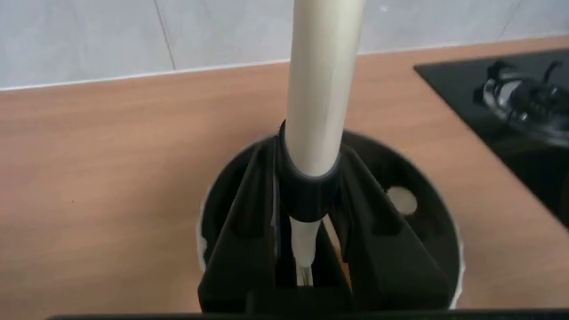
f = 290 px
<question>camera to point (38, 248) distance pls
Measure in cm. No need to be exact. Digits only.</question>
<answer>33</answer>
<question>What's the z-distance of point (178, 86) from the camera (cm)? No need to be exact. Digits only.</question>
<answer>57</answer>
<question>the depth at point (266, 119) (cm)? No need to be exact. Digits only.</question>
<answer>51</answer>
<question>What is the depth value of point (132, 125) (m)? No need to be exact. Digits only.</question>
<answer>0.48</answer>
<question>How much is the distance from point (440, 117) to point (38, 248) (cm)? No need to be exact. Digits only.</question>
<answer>67</answer>
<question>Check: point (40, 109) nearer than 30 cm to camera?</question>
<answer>no</answer>
